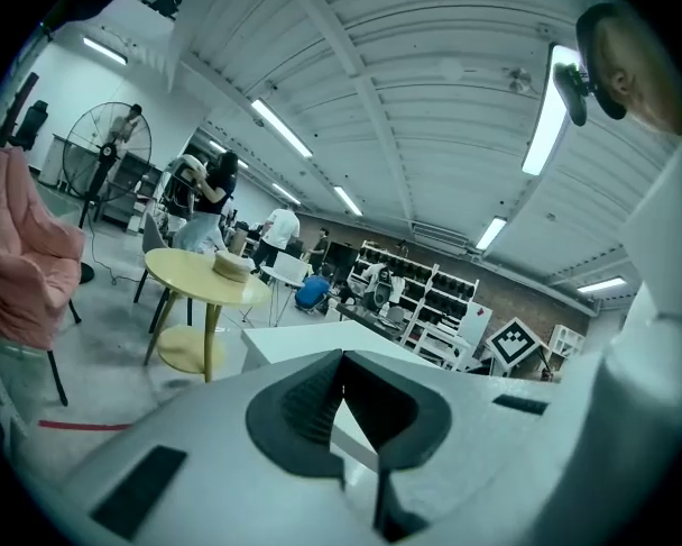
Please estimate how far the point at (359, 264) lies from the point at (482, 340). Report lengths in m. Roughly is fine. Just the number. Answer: 3.6
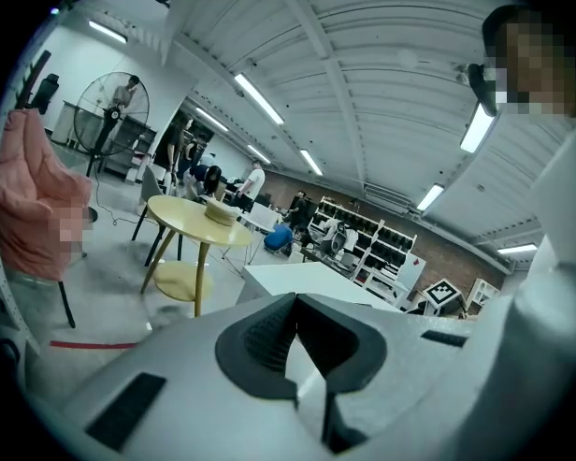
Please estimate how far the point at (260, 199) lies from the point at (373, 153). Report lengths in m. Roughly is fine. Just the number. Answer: 3.8
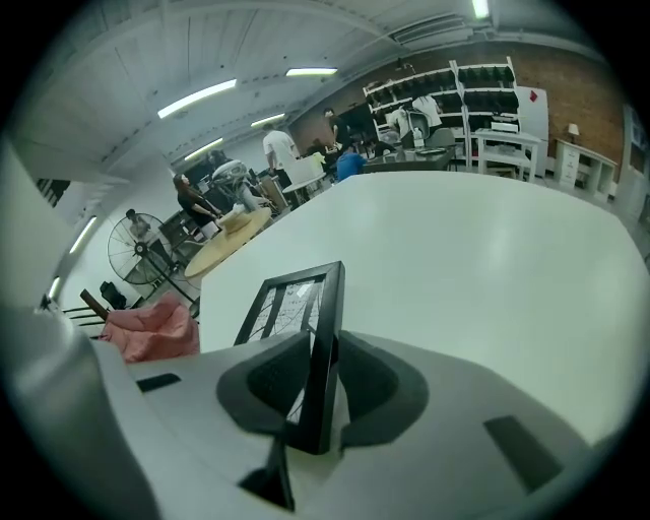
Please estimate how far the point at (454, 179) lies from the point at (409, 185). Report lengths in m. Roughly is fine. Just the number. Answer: 0.1
